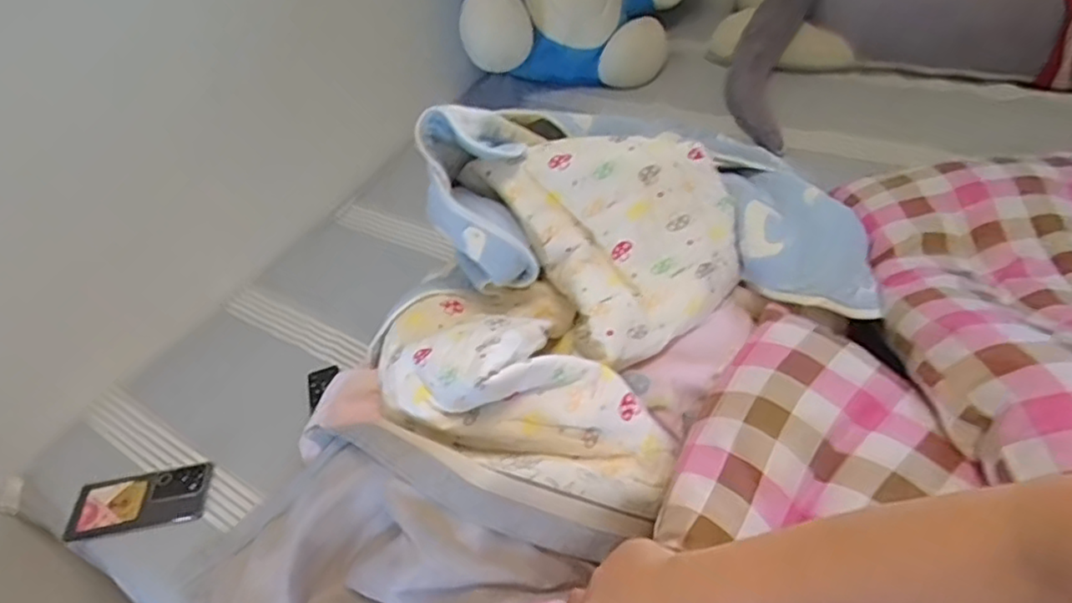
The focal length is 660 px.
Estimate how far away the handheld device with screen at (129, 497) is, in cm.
80.2
